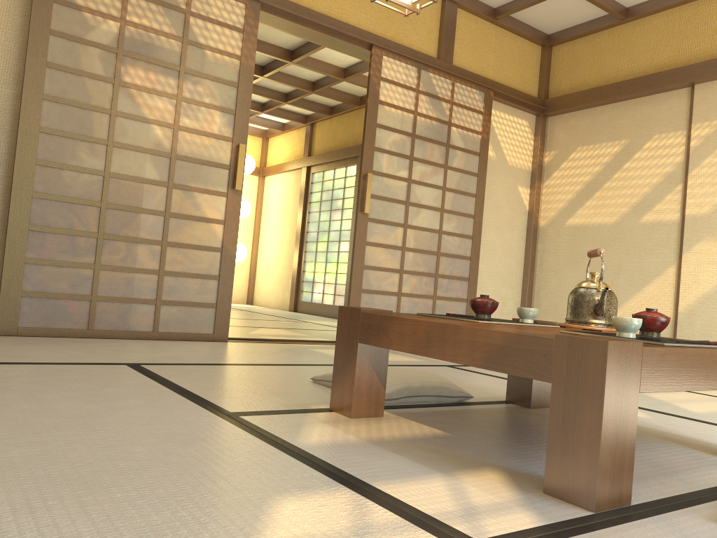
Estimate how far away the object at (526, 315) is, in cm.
218.5
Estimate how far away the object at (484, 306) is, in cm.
212.9
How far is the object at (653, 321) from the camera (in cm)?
177.0
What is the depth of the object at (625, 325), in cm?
164.6
